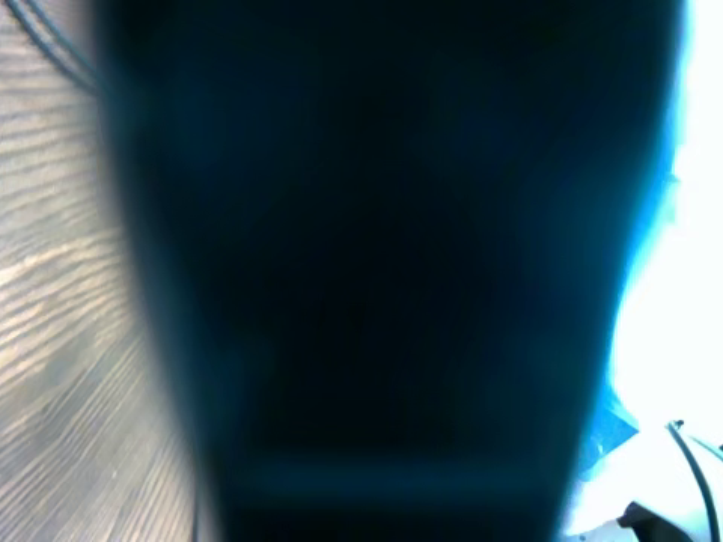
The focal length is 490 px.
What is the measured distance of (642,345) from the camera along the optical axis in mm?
1007

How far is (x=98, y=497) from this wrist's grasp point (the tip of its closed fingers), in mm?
264

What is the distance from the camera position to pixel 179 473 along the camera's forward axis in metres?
0.383

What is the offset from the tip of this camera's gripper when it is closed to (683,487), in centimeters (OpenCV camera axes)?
(22.3, 11.9, 23.5)

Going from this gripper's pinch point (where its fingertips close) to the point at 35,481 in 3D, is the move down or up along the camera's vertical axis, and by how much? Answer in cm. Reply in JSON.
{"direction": "down", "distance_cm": 6.9}

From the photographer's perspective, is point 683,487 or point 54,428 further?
point 683,487

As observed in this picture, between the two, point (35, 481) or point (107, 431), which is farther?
point (107, 431)

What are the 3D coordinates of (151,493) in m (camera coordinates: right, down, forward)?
(-0.144, 0.152, 0.341)

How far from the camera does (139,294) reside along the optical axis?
0.354m

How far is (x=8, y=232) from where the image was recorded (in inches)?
9.93

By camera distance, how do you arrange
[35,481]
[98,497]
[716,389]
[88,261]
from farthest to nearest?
[716,389]
[88,261]
[98,497]
[35,481]

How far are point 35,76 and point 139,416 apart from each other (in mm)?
221

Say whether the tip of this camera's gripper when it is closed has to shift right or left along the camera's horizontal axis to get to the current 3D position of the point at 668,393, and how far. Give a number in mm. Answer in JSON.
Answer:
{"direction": "right", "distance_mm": 678}

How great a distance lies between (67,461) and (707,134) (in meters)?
1.034

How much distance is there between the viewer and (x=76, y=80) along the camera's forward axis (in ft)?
1.077

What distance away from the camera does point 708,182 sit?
87.7 cm

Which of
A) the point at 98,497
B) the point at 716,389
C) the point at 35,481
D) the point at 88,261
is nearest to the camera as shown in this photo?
the point at 35,481

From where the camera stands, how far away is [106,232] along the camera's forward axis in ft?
1.098

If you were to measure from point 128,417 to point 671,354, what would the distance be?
3.494ft

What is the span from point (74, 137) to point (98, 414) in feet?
0.570

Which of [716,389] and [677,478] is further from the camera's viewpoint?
[716,389]

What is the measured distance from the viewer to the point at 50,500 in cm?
25.1

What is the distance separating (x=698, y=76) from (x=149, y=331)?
94.3cm

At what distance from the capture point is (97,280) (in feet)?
1.042

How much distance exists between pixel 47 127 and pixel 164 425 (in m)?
0.216

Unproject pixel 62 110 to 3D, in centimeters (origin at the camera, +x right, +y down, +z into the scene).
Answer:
(-18.4, -9.9, 30.9)

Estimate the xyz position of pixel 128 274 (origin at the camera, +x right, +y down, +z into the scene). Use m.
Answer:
(-0.163, 0.003, 0.351)
